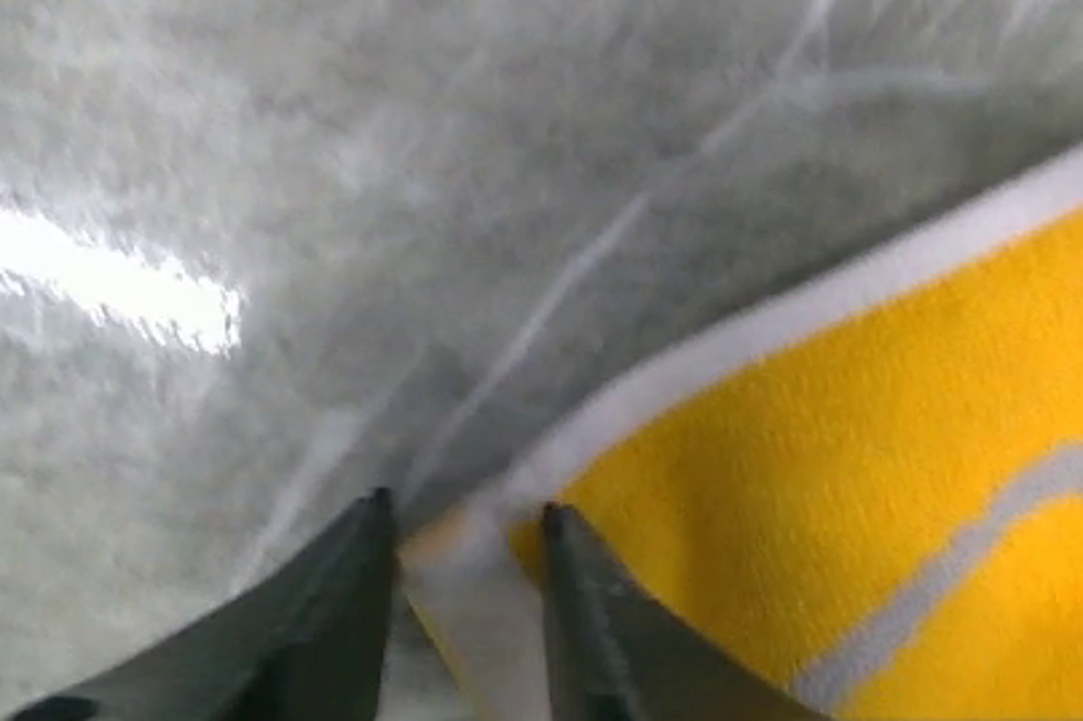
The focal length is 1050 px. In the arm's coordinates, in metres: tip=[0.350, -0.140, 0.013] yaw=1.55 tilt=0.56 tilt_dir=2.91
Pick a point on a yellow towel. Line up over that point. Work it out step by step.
Yellow towel: at (1030, 470)
Spot straight below the gripper: (463, 519)
Gap right in the picture ≈ 0.080 m
Gap up in the picture ≈ 0.009 m
Picture right, in the arm's axes = (cos(yaw), sin(yaw)) = (cos(1.55), sin(1.55)) = (0.021, 1.000)
Picture up, in the arm's axes = (-sin(yaw), cos(yaw)) = (-1.000, 0.021)
Move = gap right * picture right + gap up * picture up = 0.080 * (0.021, 1.000) + 0.009 * (-1.000, 0.021) = (-0.007, 0.080) m
Goal = tip + move = (0.350, -0.140) + (-0.007, 0.080) = (0.343, -0.060) m
Distance to move = sqrt((-0.007)^2 + 0.080^2) = 0.080 m
Lined up before the move (within 0.02 m)? 0.080 >= 0.02, so no
